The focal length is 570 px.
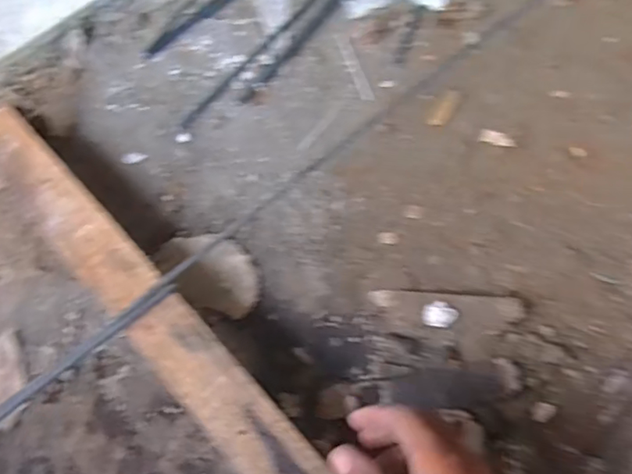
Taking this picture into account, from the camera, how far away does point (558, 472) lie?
0.545m

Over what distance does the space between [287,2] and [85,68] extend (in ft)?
0.897

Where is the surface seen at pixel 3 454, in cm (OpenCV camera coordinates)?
(-27.4, 18.9, 48.9)

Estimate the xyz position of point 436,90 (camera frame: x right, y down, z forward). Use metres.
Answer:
(0.138, -0.174, 0.679)

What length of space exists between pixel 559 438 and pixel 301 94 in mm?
432

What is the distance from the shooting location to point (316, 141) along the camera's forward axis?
2.135 feet

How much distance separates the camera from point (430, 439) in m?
0.400

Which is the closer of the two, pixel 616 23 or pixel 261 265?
pixel 261 265

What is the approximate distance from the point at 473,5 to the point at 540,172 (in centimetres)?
23.7

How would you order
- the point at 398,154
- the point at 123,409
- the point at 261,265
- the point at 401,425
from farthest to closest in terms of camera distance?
the point at 398,154 → the point at 261,265 → the point at 123,409 → the point at 401,425

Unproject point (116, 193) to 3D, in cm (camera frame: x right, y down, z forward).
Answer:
(-21.8, -4.8, 59.8)

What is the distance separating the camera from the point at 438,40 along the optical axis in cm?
71.2

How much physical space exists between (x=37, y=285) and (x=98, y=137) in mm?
183

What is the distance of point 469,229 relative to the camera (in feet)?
2.077

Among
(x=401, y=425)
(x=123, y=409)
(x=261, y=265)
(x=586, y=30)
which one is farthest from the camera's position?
(x=586, y=30)

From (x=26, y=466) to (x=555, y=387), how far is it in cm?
48.4

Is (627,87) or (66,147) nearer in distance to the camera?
(66,147)

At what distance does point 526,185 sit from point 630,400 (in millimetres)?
225

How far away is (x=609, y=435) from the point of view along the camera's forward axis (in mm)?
557

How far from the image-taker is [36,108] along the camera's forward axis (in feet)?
2.029

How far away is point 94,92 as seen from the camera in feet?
2.131

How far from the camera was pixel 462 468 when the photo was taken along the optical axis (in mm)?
390

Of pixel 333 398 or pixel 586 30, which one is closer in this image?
pixel 333 398
